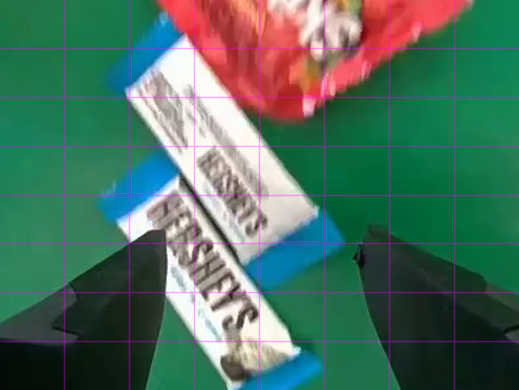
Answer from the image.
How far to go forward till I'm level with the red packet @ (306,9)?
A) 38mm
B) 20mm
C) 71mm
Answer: A
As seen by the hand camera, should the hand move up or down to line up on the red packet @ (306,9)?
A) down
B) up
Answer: B
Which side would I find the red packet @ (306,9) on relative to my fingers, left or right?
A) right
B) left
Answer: A
